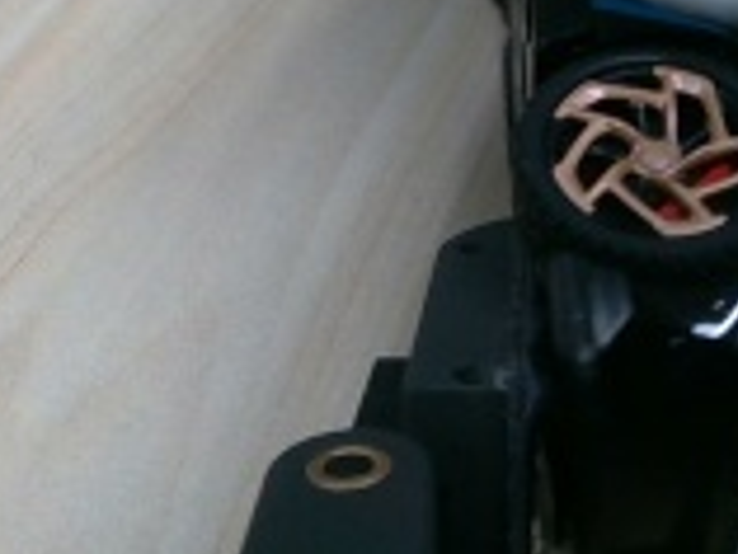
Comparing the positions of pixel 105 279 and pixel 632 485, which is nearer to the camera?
pixel 632 485

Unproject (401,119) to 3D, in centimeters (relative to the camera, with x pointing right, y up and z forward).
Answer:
(0.6, 2.5, 16.4)

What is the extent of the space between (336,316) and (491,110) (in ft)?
0.14

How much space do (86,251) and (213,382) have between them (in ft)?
0.10

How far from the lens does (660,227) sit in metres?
0.07

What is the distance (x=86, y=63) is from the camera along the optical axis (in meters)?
0.18

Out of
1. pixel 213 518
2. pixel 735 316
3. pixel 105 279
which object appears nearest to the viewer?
pixel 735 316

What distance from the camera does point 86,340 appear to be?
0.15 m

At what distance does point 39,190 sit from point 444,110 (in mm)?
62

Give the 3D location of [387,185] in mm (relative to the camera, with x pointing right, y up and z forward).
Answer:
(3, 14, 158)

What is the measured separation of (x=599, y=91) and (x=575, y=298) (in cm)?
1.7

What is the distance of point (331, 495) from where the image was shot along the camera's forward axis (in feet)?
0.23

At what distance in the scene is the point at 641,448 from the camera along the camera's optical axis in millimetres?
74

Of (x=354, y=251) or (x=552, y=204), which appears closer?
(x=552, y=204)

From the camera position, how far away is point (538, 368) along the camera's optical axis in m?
0.08

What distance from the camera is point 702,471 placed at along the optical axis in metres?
0.07

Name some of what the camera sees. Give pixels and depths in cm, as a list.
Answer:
- toy car [683, 237]: 7.0 cm

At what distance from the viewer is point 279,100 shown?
169 mm
